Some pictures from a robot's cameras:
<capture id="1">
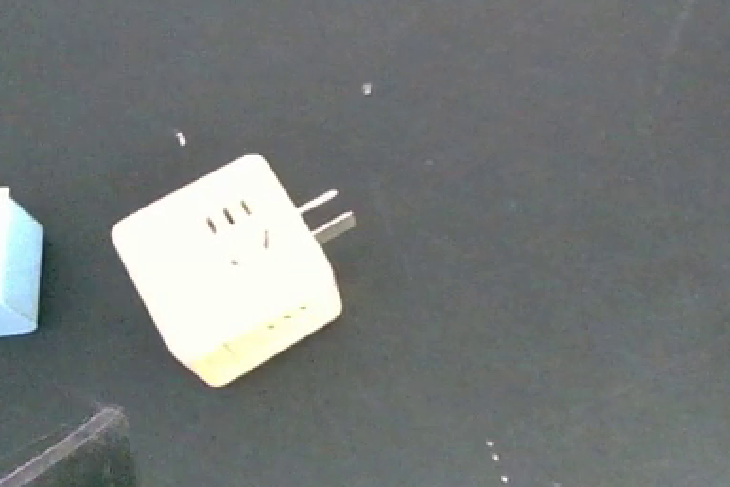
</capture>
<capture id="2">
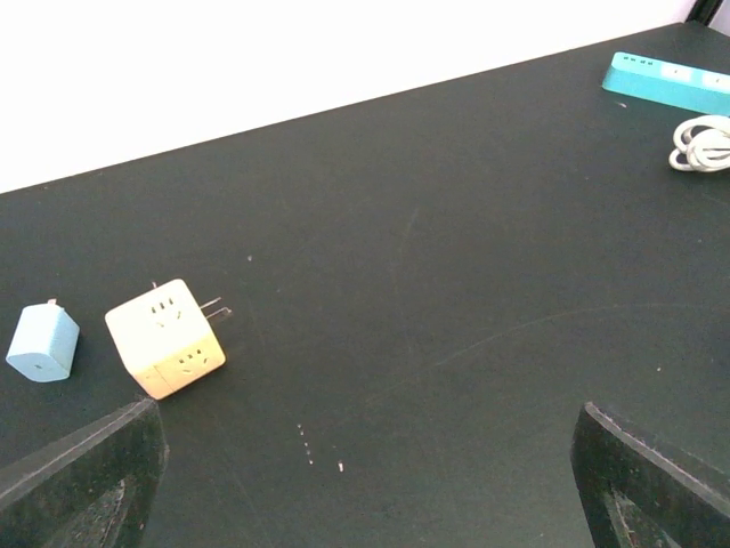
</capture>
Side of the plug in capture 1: left.
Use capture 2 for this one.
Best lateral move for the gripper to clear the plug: right.
